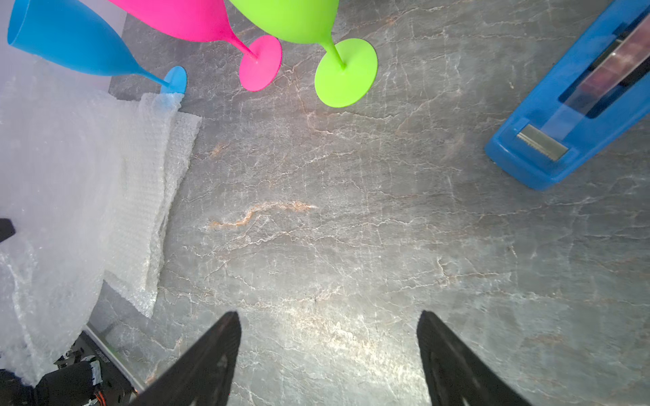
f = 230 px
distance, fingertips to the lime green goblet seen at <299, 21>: 7 inches.
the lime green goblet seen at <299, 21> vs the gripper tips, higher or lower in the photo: Higher.
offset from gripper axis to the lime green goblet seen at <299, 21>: Left: 1 inch; up: 5 inches.
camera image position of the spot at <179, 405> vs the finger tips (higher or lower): Lower.
